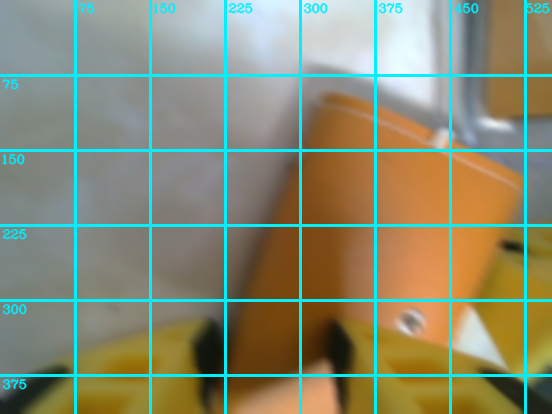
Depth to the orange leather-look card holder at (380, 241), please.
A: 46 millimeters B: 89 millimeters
B
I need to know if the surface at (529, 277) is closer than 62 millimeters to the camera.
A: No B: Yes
A
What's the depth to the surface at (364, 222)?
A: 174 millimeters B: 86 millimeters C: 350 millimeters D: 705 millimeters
B
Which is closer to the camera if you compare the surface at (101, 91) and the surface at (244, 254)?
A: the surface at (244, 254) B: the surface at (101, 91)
B
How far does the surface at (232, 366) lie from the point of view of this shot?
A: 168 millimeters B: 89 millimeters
B
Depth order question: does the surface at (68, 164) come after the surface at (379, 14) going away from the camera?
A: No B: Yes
A
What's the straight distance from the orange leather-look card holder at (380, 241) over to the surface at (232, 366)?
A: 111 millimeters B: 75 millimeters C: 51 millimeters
C
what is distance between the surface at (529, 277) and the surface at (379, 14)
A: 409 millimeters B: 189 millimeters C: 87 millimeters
C
